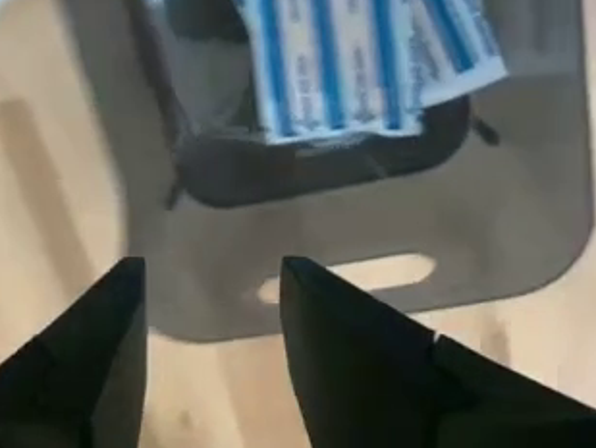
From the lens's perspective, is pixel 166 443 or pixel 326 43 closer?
pixel 326 43

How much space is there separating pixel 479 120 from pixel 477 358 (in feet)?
0.643

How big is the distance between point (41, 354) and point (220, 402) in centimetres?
28.6

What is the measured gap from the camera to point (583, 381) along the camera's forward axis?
1.079ft

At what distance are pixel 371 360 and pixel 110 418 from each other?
0.031m

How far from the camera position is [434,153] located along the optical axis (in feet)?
0.875

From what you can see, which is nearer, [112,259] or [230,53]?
[230,53]

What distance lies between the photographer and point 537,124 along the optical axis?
26.4cm

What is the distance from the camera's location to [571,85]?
25.8 centimetres

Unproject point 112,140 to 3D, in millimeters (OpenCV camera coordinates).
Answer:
(-80, -36, 260)

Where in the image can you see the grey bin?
(519, 207)

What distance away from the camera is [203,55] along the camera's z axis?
24.3cm

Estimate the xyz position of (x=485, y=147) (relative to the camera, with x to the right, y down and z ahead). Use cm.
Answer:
(7.2, -3.1, 26.6)

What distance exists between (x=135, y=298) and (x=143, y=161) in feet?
0.618

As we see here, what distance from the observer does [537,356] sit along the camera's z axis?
32.1 cm

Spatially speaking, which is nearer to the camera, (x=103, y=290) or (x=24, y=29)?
(x=103, y=290)

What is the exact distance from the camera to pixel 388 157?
26.7 cm

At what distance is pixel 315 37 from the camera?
0.219m
